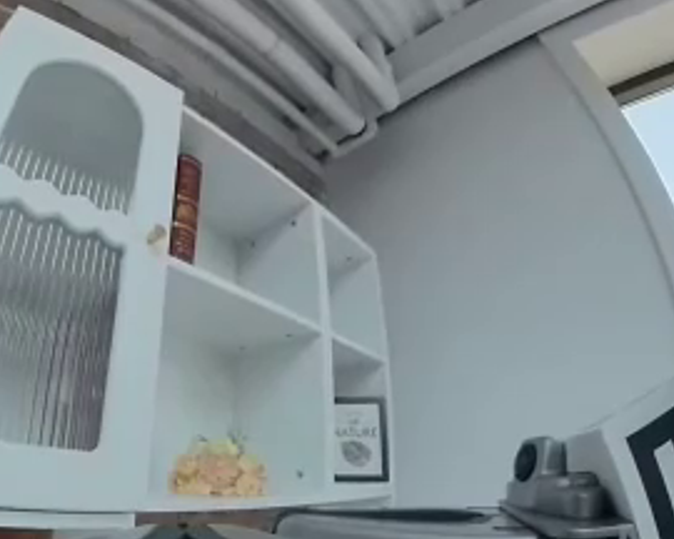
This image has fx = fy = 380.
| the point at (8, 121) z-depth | 31.7 cm |
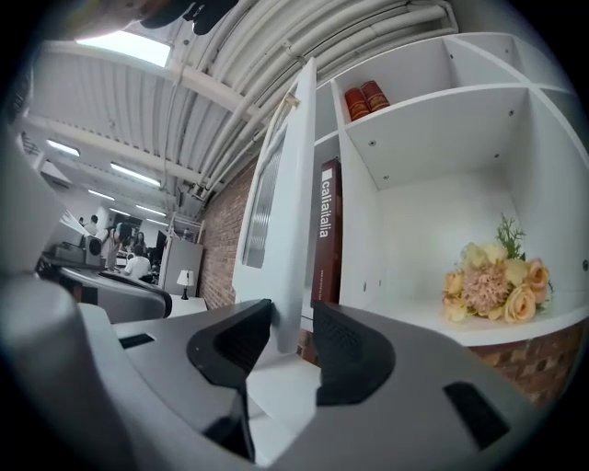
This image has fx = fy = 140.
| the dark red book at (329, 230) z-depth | 19.3 cm |
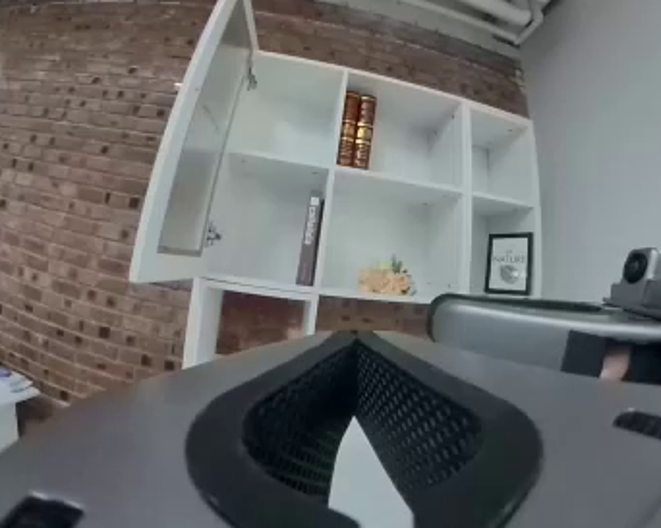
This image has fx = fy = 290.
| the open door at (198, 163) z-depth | 51.4 cm |
